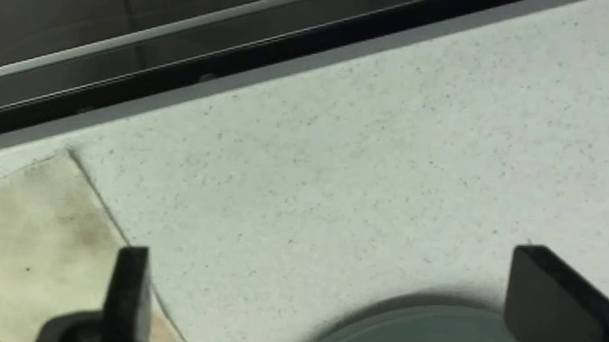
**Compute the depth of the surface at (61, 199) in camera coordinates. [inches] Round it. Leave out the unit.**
15

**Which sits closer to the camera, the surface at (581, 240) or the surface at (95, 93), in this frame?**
surface at (95, 93)

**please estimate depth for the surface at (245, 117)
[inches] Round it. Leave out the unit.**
16

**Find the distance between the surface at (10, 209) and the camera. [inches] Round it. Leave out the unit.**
15

